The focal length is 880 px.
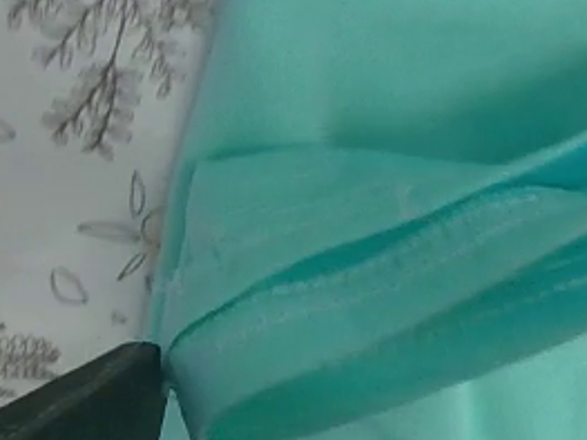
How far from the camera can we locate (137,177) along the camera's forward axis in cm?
18.0

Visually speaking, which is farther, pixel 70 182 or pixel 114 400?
pixel 70 182

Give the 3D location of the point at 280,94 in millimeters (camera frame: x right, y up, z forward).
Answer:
(-2, 25, 179)

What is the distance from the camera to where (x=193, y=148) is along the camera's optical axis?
0.590 feet

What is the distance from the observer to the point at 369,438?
196 mm

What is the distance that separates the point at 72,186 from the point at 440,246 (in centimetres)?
7.2

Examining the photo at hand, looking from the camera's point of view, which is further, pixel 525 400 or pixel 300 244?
pixel 525 400

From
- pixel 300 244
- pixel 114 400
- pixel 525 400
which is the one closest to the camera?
pixel 114 400

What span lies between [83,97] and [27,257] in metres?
0.03

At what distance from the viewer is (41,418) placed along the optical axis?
0.11 metres

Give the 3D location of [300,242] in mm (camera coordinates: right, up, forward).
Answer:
(2, -4, 172)

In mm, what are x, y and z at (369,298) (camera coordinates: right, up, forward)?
(14, -15, 164)

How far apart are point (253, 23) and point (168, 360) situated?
66 millimetres

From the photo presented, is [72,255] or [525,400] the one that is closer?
[72,255]

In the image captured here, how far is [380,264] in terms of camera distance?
0.546 ft

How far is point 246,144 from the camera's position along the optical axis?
181 millimetres

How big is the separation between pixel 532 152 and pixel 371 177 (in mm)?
45

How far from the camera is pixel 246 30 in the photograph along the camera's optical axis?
0.570 feet

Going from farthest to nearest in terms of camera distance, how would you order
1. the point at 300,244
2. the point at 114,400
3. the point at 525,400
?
the point at 525,400
the point at 300,244
the point at 114,400

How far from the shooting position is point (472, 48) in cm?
18.8

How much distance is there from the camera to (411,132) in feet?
0.62

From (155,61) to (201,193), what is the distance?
0.03 meters
